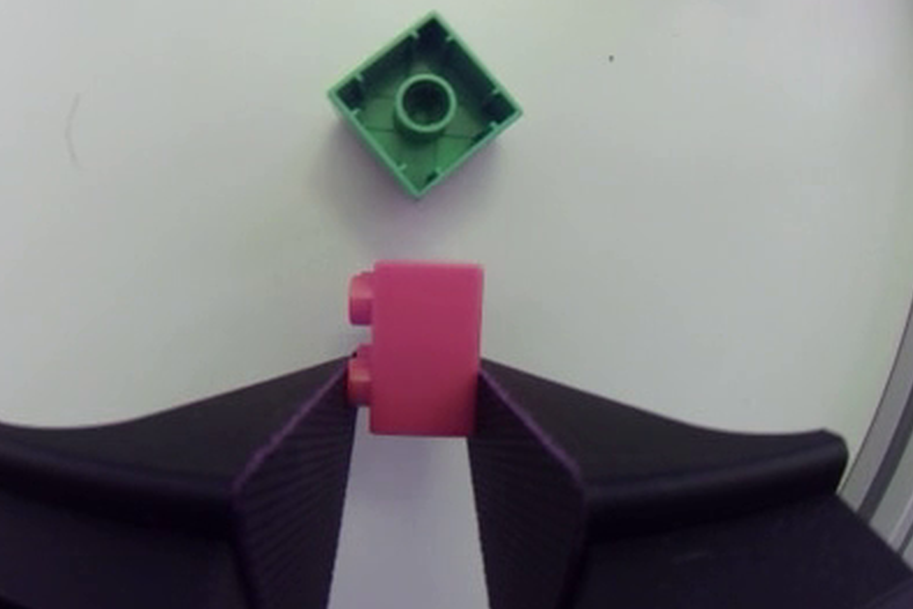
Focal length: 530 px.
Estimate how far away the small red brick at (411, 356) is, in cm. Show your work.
Real size ≈ 3.5 cm
Opposite edges: (408, 437), (416, 263)
Size in the image = √((416 − 408)² + (437 − 263)²) = 174 px
Distance from the camera = focal length × real size / size in the image = 530 × 3.5 / 174 = 10.7 cm
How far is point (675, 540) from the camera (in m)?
0.04
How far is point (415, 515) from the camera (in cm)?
13.5
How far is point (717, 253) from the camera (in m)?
0.14
